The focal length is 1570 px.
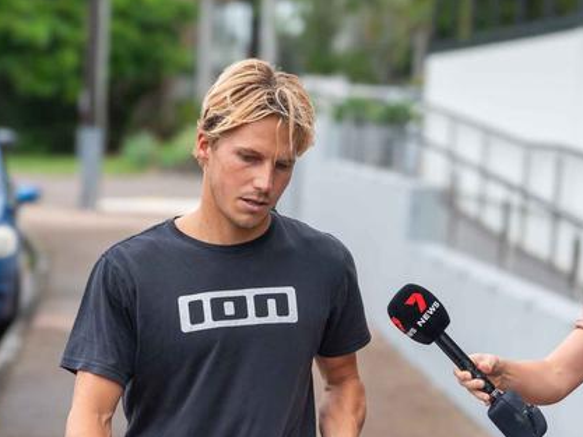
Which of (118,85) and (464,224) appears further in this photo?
(118,85)

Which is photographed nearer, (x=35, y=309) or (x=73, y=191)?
(x=35, y=309)

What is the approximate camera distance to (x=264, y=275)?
327cm

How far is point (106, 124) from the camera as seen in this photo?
4769cm

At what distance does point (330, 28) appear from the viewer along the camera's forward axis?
51.7 meters

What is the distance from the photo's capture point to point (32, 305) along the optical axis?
14.4 meters

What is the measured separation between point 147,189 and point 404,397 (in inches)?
878

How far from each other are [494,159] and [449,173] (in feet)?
6.24

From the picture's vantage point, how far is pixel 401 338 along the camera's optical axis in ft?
40.6

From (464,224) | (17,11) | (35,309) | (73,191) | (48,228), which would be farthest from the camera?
(17,11)

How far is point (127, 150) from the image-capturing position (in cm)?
4043

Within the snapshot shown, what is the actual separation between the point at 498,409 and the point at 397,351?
9196 mm

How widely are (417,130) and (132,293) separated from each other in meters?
11.5

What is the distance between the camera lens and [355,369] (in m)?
3.59

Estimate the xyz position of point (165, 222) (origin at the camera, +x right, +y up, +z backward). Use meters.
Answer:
(-0.27, -0.01, -3.36)

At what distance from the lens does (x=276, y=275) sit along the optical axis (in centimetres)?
329

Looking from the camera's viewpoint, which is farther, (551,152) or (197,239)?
(551,152)

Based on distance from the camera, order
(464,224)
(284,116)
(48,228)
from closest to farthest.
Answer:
(284,116), (464,224), (48,228)

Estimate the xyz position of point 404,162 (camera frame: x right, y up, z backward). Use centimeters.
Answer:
(101, 50, -1392)

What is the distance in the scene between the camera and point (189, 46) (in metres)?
52.1

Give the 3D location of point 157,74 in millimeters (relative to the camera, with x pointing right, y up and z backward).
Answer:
(-4063, 4360, -47662)

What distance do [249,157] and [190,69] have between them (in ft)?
151

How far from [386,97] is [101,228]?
186 inches
